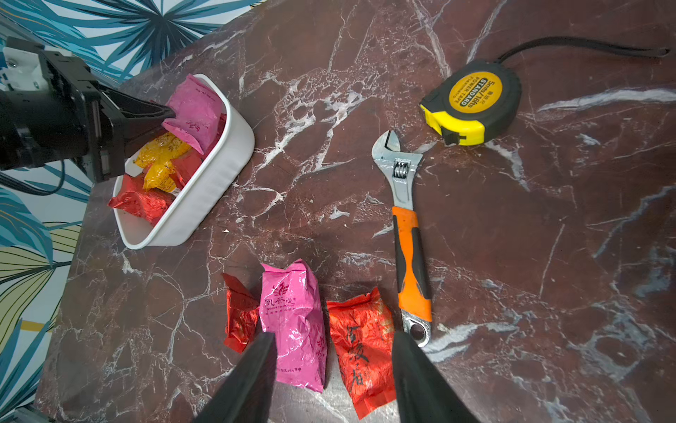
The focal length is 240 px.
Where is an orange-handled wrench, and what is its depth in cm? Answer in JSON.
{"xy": [398, 163], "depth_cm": 25.6}
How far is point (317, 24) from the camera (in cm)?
37.4
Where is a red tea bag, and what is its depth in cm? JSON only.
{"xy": [360, 318], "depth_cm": 22.3}
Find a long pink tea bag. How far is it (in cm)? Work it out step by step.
Location: (292, 318)
Edge pixels: (285, 269), (300, 386)
Span in pixels = √((300 − 285)² + (386 − 269)²) = 118 px
True span ≈ 10.9 cm
Depth = focal length × true span / span in pixels = 240 × 10.9 / 118 = 22.2 cm
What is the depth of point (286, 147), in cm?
34.2
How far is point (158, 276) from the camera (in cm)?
39.5
